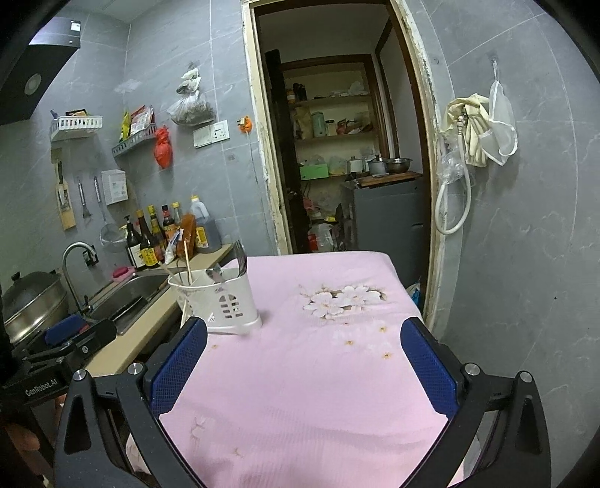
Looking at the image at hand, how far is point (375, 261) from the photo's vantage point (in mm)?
645

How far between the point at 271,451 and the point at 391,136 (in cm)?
216.7

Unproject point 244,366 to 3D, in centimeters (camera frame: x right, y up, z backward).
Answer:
(-9.9, -19.7, -36.1)

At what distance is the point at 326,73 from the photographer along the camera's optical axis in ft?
5.672

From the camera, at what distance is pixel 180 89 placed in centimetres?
67.2

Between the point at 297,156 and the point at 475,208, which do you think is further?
the point at 297,156

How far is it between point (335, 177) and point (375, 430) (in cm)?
209.7

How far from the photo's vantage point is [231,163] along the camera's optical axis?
88.2 cm

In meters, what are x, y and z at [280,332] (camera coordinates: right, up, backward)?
(-0.041, -0.157, -0.441)

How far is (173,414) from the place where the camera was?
0.822 feet

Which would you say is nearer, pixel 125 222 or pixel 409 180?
pixel 125 222

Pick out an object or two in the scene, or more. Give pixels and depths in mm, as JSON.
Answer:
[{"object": "caddy", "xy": [218, 300], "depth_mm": 419}]

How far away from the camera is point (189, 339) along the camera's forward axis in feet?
0.286

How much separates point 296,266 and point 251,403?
0.436 m

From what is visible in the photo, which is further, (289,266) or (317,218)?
(317,218)

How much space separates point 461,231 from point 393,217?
0.459m

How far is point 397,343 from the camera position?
13.81 inches

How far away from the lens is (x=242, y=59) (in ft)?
2.289
